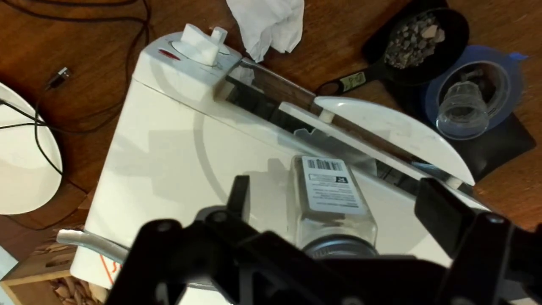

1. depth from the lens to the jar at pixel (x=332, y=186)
185 mm
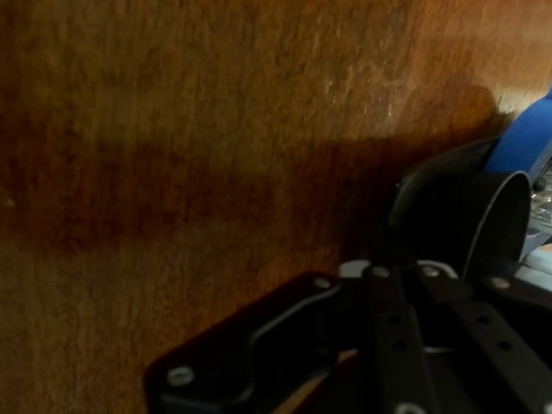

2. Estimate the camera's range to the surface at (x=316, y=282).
118 mm
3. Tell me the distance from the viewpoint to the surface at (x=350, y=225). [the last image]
210 mm
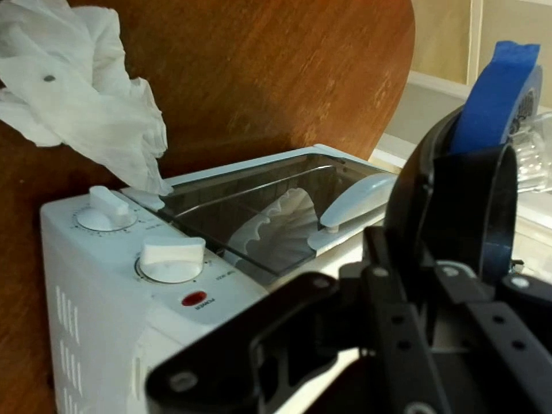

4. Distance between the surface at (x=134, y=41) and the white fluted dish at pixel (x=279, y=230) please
191 mm
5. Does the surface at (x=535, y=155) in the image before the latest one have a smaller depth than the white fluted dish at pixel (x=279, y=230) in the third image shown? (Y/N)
Y
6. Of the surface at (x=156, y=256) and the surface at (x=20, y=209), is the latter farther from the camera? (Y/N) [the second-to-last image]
N
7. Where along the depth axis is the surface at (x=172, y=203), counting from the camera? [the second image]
146 mm
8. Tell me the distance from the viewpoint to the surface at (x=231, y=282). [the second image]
174 mm
